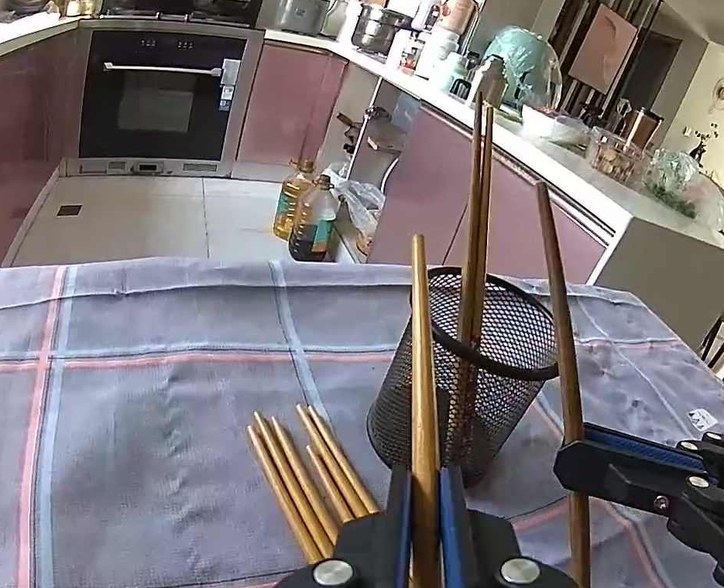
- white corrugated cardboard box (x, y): no white corrugated cardboard box visible
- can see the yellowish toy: no
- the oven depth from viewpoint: 1956 mm
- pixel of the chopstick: column 425, row 401
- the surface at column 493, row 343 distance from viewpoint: 267 mm
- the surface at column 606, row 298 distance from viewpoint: 534 mm
